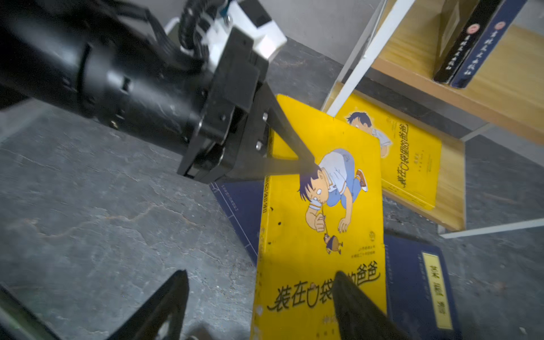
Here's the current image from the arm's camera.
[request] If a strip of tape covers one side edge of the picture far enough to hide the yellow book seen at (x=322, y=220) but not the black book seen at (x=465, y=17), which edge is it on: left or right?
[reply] left
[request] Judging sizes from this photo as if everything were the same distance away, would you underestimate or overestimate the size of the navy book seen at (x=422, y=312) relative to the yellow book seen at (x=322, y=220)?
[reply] underestimate
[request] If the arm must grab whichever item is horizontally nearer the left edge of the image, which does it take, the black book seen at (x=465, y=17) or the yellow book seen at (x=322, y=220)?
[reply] the yellow book
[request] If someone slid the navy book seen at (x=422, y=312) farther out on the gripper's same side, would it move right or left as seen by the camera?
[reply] right
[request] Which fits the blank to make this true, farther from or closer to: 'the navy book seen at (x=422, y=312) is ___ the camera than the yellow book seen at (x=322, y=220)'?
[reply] farther from
